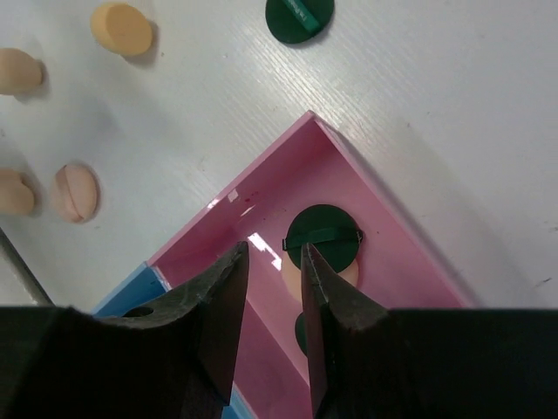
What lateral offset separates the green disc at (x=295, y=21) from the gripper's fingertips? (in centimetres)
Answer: 1.1 cm right
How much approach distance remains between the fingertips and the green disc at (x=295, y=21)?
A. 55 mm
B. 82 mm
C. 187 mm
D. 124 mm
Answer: C
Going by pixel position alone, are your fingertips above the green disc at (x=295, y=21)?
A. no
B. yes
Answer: A
